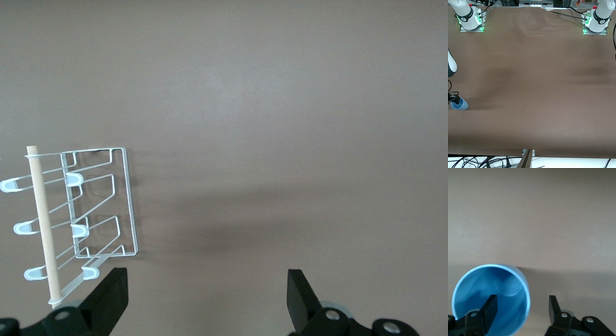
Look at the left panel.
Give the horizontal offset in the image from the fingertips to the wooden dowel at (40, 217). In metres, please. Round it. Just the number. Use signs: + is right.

-0.26

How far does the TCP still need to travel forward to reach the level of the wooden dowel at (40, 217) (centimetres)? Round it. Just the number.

22

